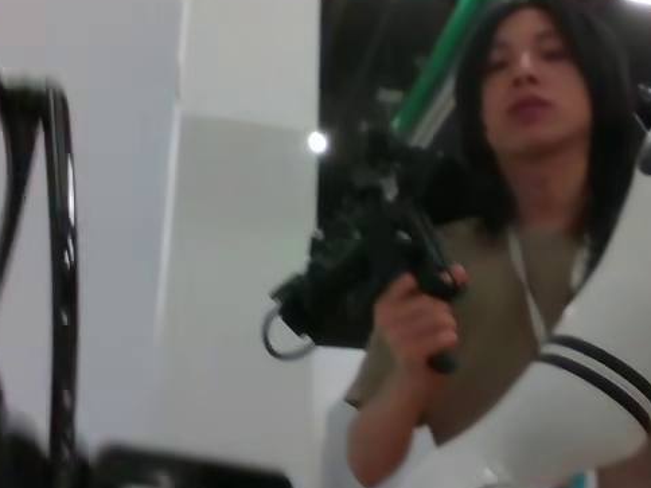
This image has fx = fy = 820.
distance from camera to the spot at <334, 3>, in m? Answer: 3.991
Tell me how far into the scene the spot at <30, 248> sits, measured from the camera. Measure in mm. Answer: 723
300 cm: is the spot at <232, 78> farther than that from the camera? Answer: no
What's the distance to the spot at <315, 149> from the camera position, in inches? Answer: 78.5
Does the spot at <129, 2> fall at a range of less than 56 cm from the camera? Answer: no
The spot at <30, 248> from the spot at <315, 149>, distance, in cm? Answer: 131.5
